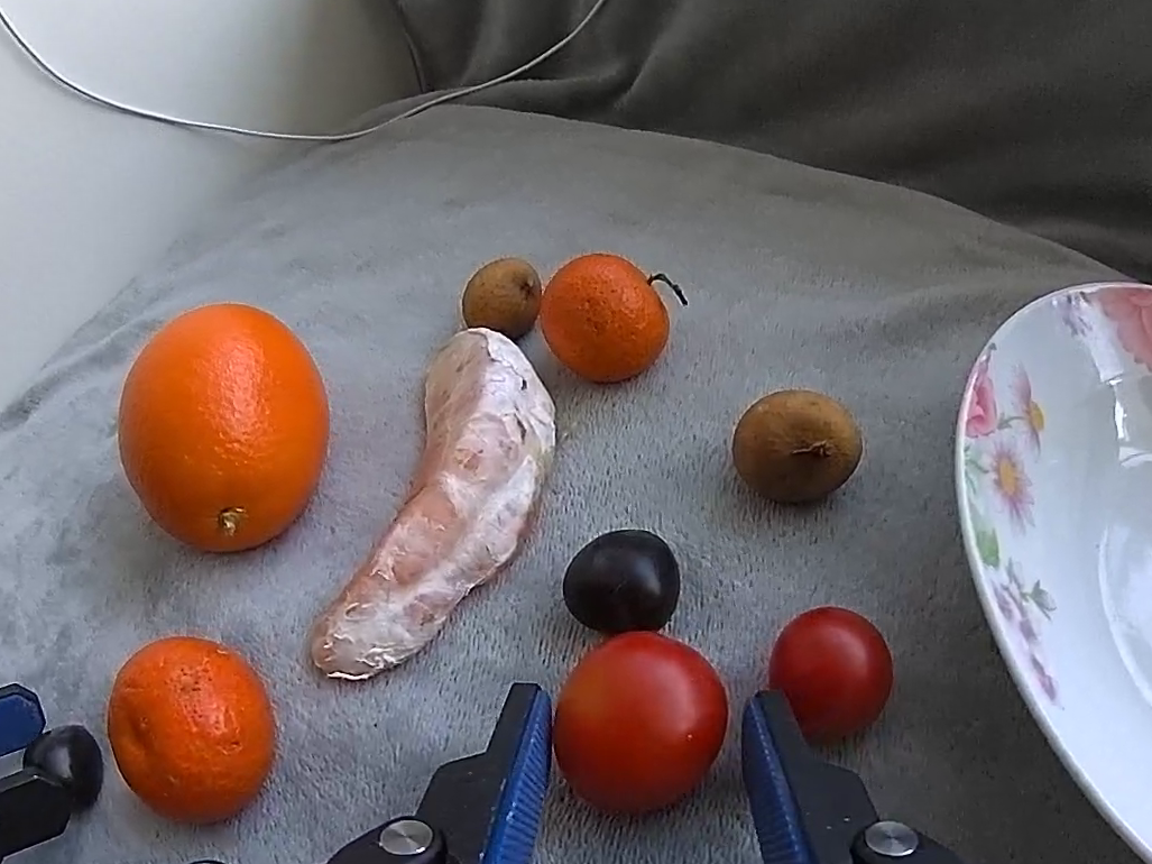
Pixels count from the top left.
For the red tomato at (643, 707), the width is 2.8 cm.
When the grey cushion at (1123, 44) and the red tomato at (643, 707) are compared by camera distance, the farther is the grey cushion.
